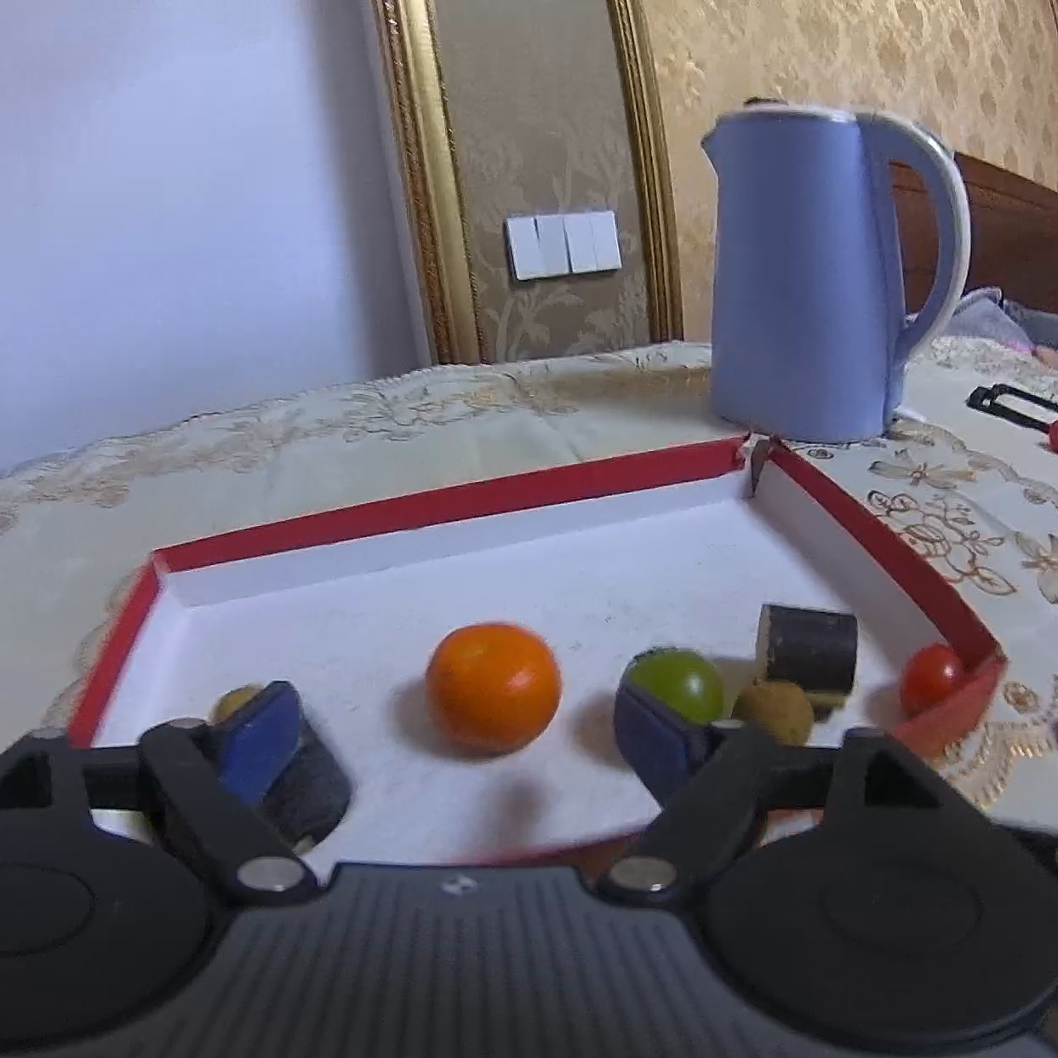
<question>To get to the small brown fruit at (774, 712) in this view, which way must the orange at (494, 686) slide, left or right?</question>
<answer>right</answer>
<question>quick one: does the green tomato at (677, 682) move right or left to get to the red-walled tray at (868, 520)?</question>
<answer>right</answer>
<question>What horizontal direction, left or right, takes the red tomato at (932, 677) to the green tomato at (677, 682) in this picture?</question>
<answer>left</answer>
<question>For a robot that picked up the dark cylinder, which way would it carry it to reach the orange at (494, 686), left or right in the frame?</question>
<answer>left</answer>
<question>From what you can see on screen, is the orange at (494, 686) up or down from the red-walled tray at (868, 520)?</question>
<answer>down</answer>
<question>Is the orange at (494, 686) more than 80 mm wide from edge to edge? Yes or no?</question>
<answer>no</answer>
